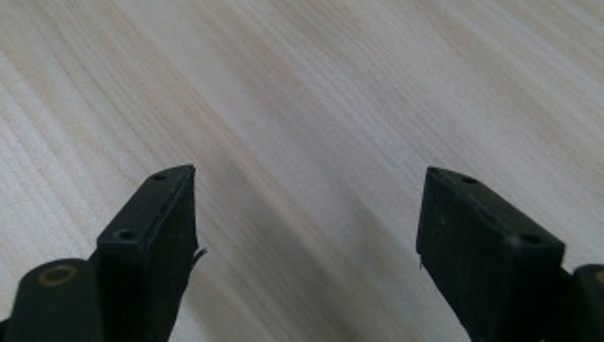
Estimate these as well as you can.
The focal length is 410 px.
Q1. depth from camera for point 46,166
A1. About 12.4 cm.

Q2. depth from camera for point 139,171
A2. About 12.6 cm.

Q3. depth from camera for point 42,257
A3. About 11.9 cm.

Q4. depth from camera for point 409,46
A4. About 14.2 cm.

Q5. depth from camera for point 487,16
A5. About 14.7 cm.

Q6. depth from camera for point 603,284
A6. About 6.5 cm.

